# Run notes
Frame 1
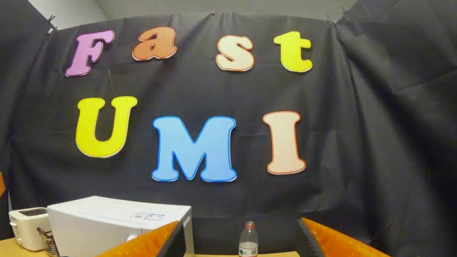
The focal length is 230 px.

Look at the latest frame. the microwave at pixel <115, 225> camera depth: 476 millimeters
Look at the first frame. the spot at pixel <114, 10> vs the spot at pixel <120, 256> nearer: The spot at pixel <120, 256>
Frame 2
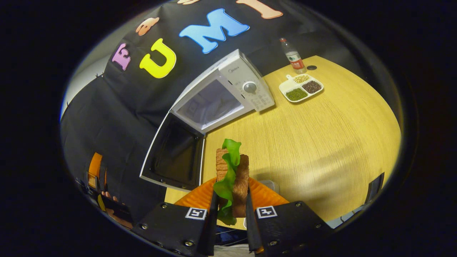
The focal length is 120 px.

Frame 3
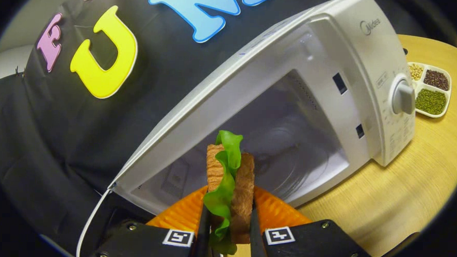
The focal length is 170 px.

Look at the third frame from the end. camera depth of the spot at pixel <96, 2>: 1949 millimeters
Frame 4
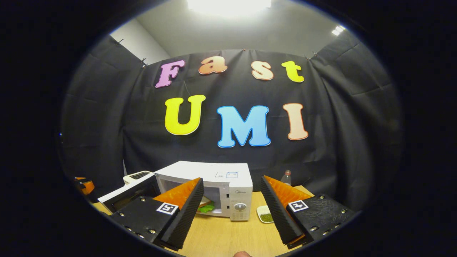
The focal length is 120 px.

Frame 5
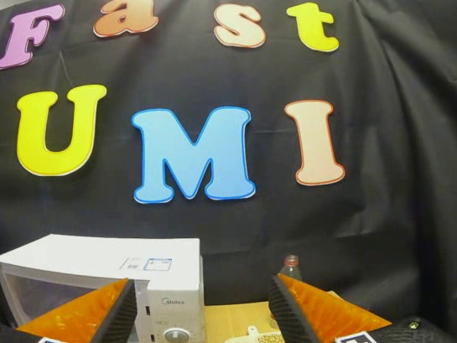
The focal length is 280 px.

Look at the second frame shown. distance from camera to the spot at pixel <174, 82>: 674 millimeters
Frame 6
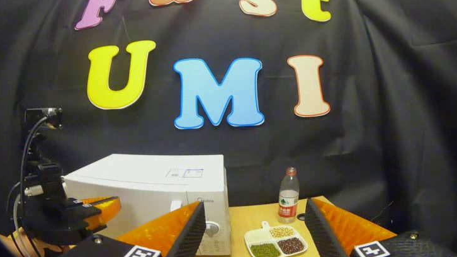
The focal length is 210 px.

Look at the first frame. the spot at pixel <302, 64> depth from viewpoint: 1012 millimeters
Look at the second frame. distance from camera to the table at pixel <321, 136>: 228 millimeters
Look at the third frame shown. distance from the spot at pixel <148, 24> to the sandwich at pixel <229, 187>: 528 millimeters
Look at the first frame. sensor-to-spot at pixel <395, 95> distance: 671 millimeters
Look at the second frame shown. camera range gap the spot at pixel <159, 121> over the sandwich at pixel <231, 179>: 835 millimeters
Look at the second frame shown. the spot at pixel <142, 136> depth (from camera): 1036 millimeters
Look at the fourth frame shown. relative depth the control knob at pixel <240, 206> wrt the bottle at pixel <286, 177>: -161 millimeters
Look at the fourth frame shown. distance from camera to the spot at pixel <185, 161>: 718 millimeters
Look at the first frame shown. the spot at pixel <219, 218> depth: 826 millimeters
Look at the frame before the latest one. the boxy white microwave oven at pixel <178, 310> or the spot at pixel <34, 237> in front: The boxy white microwave oven at pixel <178, 310>
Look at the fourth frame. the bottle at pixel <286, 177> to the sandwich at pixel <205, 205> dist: 421 millimeters
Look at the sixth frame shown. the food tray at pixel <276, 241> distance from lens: 458 millimeters
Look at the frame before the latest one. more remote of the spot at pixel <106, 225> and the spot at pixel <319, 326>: The spot at pixel <106, 225>
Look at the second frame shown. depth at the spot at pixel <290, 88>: 384 millimeters
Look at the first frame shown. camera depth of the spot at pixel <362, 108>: 850 millimeters
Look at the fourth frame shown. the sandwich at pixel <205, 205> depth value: 404 millimeters
